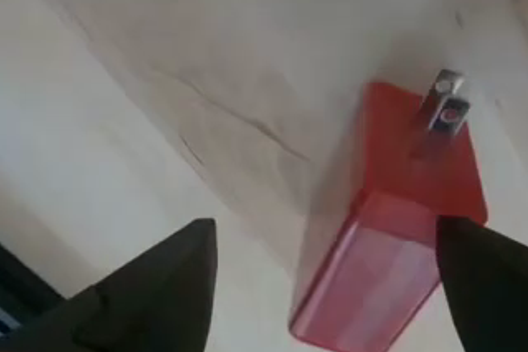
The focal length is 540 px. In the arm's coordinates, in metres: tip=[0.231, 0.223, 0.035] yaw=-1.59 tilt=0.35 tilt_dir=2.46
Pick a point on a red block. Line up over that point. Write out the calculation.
Red block: at (391, 242)
Going straight down, the gripper lands at: (343, 208)
Gap right in the image ≈ 0.011 m
Gap up in the image ≈ -0.006 m
Image right, in the arm's axes = (cos(yaw), sin(yaw)) = (cos(-1.59), sin(-1.59)) = (-0.019, -1.000)
Image up, in the arm's axes = (-sin(yaw), cos(yaw)) = (1.000, -0.019)
Move = gap right × image right + gap up × image up = 0.011 × (-0.019, -1.000) + (-0.006) × (1.000, -0.019) = (-0.006, -0.011) m
Target = tip + move = (0.231, 0.223) + (-0.006, -0.011) = (0.225, 0.212) m
Length of the move = √((-0.006)² + (-0.011)²) = 0.013 m
Lined up before moving (within 0.02 m)? 0.013 < 0.02, so yes
